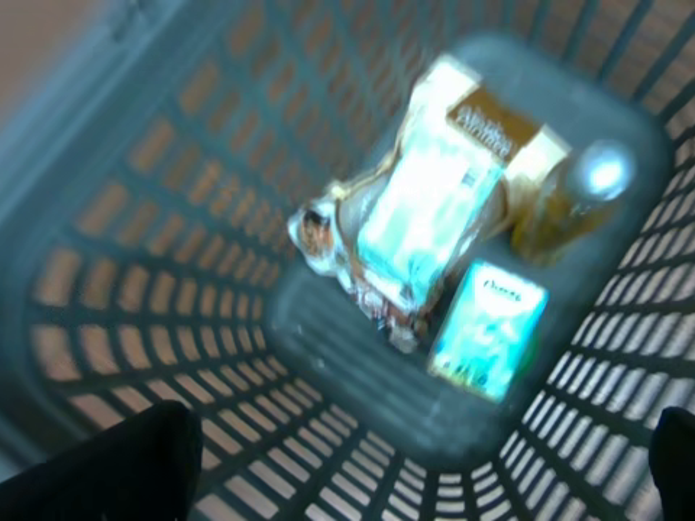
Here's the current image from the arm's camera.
To slide the teal packet at [498, 304] toward the centre of the photo, which side of it should I push, left or right? Answer in JSON.
Answer:
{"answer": "right"}
Going from the bottom of the image toward the top, which do you get to later: the bottle at [582, 190] or the teal packet at [498, 304]? Answer in JSON.
Answer:
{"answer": "the bottle"}
For a narrow frame that holds only half the photo, right or left, which half should go in so the bottle at [582, 190] is included? Answer in JSON.
Answer:
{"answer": "right"}
If you faced the camera, which of your ears, right or left, would be nearer to the teal packet at [498, 304]? Answer in JSON.
Answer:
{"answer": "left"}
